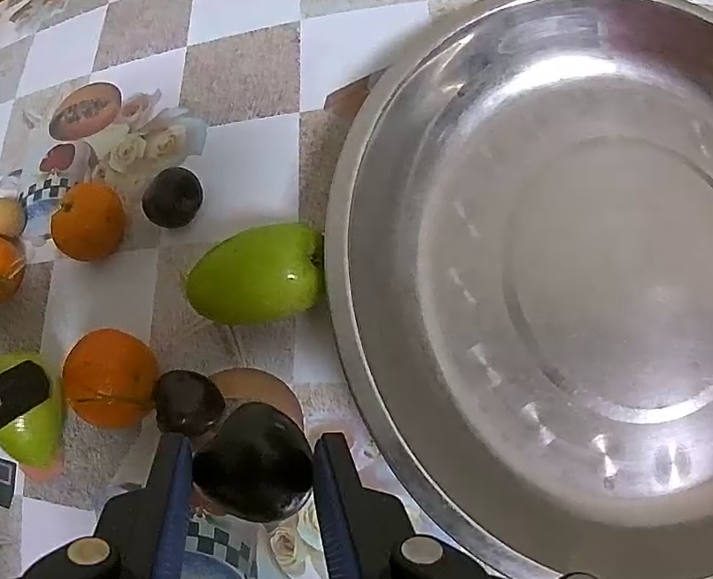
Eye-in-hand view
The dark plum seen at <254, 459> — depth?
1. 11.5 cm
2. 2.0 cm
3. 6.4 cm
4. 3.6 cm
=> 1
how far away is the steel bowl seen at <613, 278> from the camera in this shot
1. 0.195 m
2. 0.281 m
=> 1
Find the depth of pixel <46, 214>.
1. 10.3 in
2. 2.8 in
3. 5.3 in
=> 1
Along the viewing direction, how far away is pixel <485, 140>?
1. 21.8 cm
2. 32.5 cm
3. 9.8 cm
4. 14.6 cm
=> 1
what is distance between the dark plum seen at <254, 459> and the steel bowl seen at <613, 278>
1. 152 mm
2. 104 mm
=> 1
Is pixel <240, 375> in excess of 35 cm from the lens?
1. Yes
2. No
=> 2
